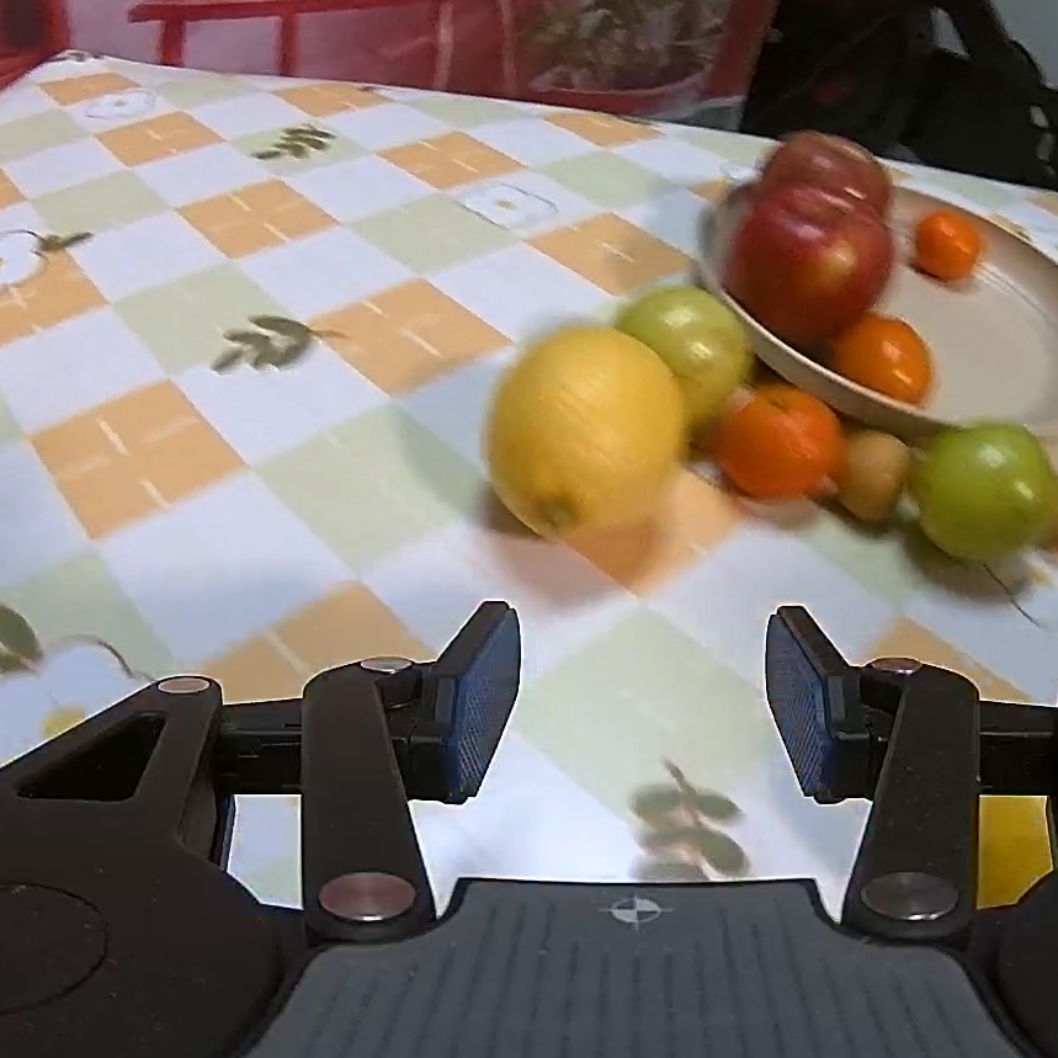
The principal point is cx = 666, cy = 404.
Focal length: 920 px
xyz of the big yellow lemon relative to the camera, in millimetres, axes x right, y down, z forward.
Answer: (-14, 5, 232)
